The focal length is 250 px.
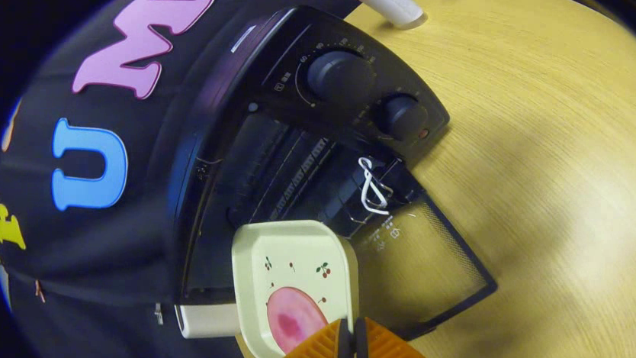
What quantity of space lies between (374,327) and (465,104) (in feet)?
0.802

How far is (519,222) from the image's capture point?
0.155m

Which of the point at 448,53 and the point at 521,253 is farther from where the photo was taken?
the point at 448,53

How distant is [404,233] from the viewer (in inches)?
9.41

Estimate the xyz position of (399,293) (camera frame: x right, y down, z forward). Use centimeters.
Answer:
(8.4, 13.6, 22.5)

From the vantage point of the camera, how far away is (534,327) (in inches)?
4.36

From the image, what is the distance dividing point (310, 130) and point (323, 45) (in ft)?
0.222

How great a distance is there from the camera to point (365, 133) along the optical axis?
7.01 inches

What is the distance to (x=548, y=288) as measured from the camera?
0.383ft

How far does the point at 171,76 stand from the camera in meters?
0.501

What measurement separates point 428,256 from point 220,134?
0.212 metres

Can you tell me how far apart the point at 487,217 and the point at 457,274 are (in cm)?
6.6

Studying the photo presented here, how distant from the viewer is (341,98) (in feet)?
0.442

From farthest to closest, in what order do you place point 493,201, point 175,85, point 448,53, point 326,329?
point 175,85, point 448,53, point 493,201, point 326,329

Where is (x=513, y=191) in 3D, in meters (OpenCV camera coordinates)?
(0.163, 0.004, 0.165)

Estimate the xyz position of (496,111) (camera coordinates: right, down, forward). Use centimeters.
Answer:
(16.3, -8.4, 18.8)

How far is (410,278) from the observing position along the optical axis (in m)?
0.220

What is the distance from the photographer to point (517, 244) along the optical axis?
152 millimetres

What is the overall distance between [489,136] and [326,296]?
8.41 inches

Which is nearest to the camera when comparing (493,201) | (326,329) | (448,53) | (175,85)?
(326,329)

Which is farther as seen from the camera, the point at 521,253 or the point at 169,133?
the point at 169,133

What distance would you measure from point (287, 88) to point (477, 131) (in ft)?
0.592

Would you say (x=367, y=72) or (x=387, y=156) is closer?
(x=367, y=72)
